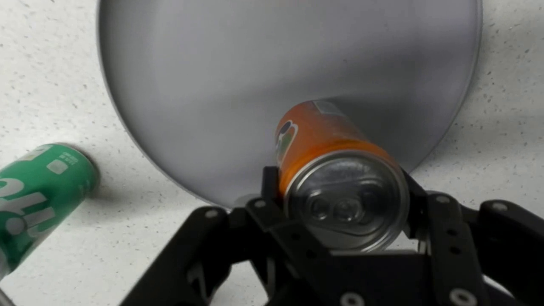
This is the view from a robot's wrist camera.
Prompt: Along the viewing direction, how far away is the plate located at (213, 85)? I need it in cm. Digits only.
Response: 23.8

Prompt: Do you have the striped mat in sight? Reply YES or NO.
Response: NO.

Prompt: How much distance separates the camera from the spot at (388, 87)? I need it in cm. Digits only.
Response: 23.9

Prompt: Tell me: the orange can or the spot at (454, 160), which is nearer the camera?
Response: orange can

